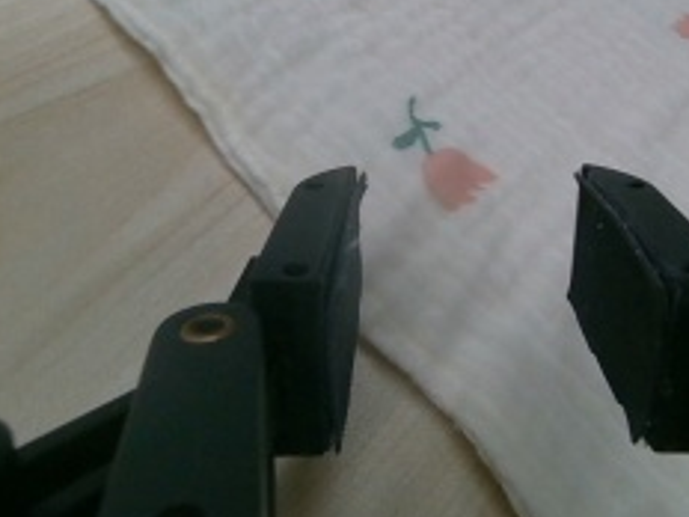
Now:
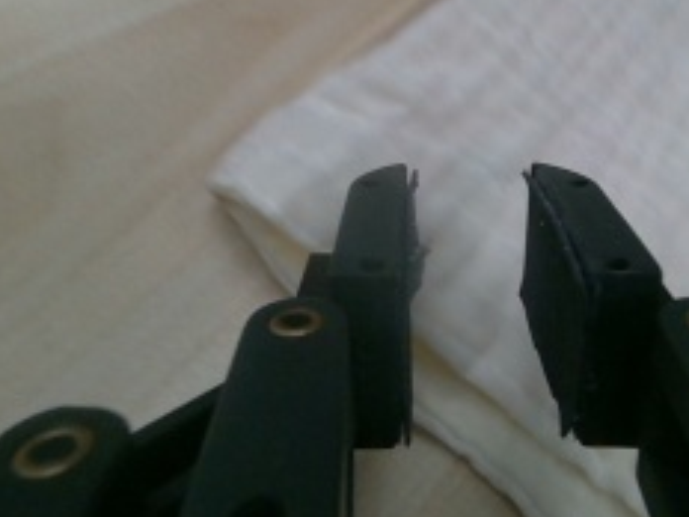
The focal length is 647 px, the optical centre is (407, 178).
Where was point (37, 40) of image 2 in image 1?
out of view
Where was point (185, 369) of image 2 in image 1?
hidden
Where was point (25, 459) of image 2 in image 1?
on the gripper
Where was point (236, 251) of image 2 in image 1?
hidden
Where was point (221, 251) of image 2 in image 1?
hidden
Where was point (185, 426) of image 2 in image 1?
on the gripper
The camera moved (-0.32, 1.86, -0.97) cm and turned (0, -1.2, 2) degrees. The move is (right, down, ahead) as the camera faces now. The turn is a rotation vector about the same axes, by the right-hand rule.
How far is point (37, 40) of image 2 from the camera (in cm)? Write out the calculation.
In image 1: out of view, so can't triangulate
Depth: about 14.6 cm
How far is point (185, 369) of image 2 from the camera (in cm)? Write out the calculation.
In image 1: hidden, so can't triangulate
Depth: about 11.7 cm
